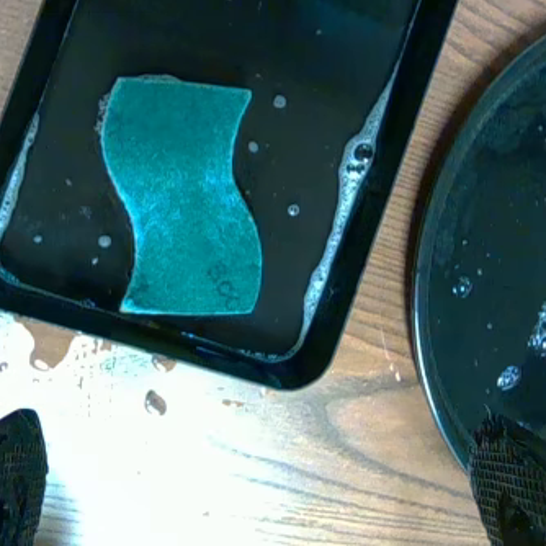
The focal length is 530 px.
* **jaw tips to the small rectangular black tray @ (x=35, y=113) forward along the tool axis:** 0.193 m
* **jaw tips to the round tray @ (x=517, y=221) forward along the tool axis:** 0.239 m
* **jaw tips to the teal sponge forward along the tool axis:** 0.193 m
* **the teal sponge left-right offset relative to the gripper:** 0.038 m left
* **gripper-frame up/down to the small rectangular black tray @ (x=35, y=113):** 0.019 m up
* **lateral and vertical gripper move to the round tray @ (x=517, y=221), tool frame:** 0.163 m right; 0.057 m down
